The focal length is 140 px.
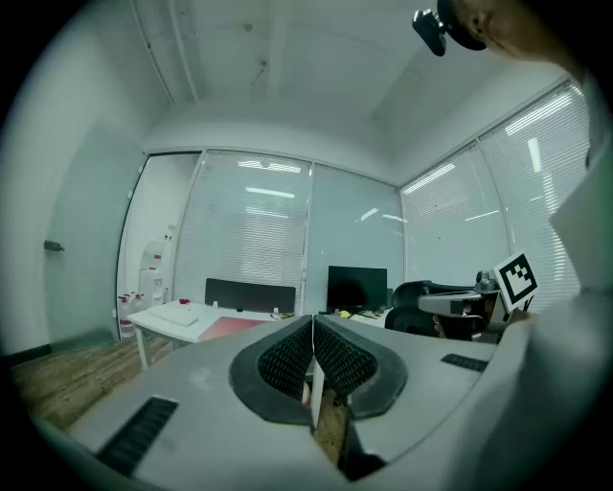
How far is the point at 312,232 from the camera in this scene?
1.38 meters

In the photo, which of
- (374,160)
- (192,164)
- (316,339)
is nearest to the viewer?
(316,339)

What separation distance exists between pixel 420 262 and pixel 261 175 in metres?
1.96

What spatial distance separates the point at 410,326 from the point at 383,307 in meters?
0.89

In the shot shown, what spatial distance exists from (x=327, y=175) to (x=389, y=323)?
1495 mm

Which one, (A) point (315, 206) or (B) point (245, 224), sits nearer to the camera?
(B) point (245, 224)

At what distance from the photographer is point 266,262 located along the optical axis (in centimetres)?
125.2

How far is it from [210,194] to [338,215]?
130.9cm

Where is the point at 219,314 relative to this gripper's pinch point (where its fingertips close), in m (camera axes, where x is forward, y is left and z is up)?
(0.826, 0.682, -0.469)

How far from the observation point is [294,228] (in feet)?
4.44

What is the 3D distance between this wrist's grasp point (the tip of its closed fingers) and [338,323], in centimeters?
2.3

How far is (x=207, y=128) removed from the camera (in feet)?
4.09

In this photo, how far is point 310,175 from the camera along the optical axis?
146.7 cm

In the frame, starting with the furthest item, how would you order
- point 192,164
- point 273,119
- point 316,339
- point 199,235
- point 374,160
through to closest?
point 374,160
point 273,119
point 192,164
point 199,235
point 316,339

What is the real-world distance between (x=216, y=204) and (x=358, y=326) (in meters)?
1.51

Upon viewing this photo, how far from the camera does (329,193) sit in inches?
58.56

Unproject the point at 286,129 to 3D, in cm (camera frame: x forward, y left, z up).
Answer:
(148.2, 26.8, 140.6)

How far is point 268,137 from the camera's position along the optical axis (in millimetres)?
1415

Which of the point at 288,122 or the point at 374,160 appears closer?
the point at 288,122

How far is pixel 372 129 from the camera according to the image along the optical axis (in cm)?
182.2

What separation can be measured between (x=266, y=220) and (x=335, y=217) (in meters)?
0.69

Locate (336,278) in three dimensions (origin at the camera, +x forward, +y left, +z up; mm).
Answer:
(1206, -238, -286)

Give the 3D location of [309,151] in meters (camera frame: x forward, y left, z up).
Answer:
(1.509, -0.012, 1.095)

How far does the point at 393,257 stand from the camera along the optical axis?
1.55m

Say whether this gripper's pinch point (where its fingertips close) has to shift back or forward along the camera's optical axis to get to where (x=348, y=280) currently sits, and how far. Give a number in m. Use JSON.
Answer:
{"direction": "forward", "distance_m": 1.107}

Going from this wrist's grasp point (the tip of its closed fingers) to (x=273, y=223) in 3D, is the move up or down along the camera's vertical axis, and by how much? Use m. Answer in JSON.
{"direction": "up", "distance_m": 0.251}
